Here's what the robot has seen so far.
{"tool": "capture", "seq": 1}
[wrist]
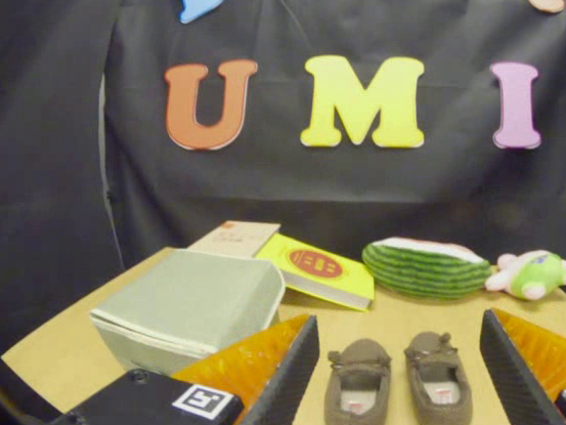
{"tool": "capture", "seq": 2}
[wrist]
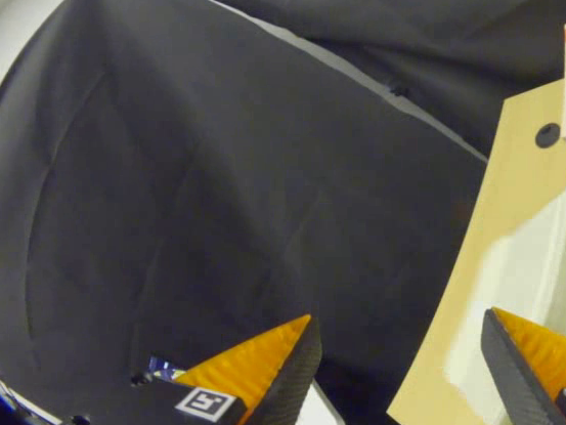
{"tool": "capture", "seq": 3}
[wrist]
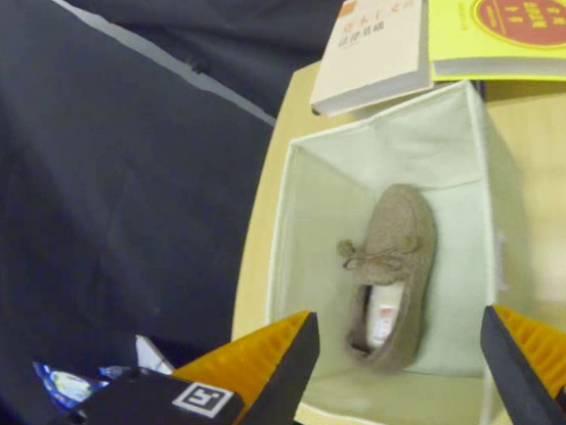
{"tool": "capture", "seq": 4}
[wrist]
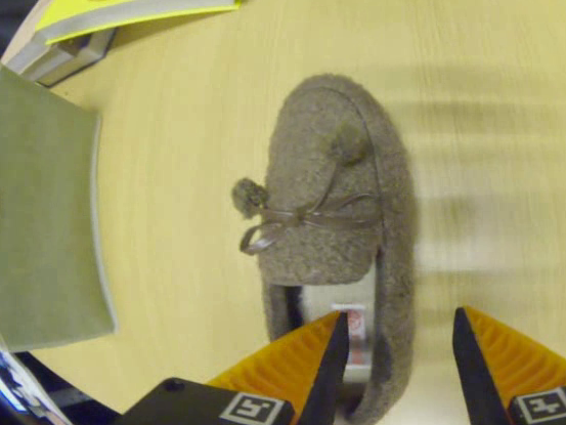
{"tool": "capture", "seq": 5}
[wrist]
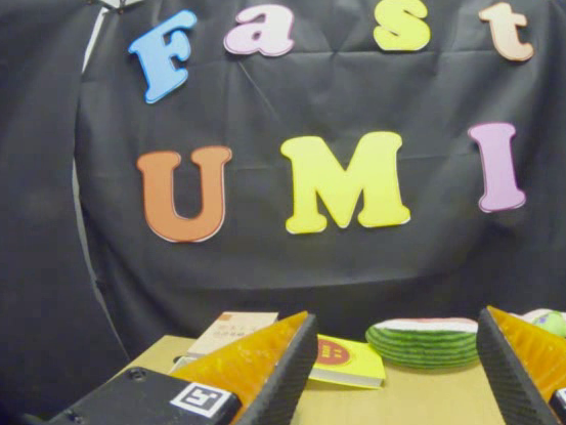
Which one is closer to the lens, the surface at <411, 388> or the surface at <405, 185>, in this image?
The surface at <411, 388>.
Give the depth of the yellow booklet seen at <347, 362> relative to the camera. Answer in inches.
Approximately 27.1 inches.
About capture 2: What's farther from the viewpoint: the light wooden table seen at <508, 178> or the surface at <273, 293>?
The surface at <273, 293>.
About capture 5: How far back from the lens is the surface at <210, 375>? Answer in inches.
Approximately 4.1 inches.
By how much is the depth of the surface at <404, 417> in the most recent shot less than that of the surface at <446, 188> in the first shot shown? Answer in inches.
15.1 inches.
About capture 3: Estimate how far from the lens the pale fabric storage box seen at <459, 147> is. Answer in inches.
Approximately 10.7 inches.
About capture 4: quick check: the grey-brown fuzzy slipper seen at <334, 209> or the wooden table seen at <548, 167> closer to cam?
The grey-brown fuzzy slipper.
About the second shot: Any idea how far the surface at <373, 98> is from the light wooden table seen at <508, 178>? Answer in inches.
Approximately 17.4 inches.
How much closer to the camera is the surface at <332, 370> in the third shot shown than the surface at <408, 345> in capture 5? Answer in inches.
12.8 inches.
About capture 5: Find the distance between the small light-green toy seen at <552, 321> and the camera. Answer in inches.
Approximately 20.5 inches.
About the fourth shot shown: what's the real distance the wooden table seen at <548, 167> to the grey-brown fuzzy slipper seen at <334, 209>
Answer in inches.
Approximately 6.9 inches.
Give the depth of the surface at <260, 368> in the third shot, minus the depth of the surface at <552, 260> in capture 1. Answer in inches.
-17.0 inches.
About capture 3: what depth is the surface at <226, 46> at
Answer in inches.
Approximately 30.8 inches.
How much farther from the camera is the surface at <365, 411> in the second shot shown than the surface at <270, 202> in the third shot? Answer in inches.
6.5 inches.
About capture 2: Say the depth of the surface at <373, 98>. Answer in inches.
Approximately 31.7 inches.
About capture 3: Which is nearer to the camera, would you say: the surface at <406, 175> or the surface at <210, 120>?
The surface at <406, 175>.
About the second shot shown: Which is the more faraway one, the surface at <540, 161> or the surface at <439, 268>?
The surface at <439, 268>.
